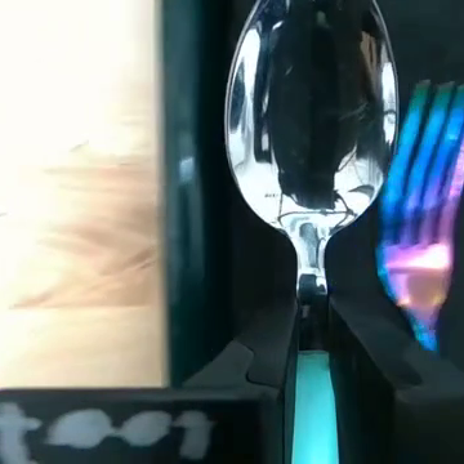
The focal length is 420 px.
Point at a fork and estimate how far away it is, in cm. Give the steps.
Position in the image: (445, 114)
Edge pixels: (402, 310), (448, 82)
Size in pixels = sqrt((448 - 402)^2 + (310 - 82)^2) = 233 px
Real size: about 7.5 cm
Distance = focal length * real size / size in pixels = 420 * 7.5 / 233 = 13.5 cm
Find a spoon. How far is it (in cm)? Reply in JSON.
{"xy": [313, 81], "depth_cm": 9.1}
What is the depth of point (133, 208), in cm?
12.3
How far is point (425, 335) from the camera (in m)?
0.133
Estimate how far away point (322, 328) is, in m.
0.100
